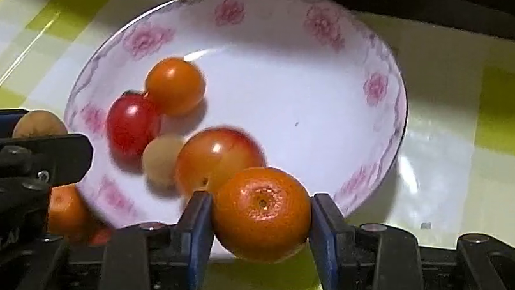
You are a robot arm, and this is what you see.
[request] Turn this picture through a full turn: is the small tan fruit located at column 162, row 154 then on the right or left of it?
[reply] Left
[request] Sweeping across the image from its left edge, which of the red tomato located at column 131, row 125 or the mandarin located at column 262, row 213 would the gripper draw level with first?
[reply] The red tomato
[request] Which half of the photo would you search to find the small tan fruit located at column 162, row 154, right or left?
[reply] Left
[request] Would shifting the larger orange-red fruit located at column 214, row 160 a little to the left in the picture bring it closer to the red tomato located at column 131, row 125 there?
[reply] Yes
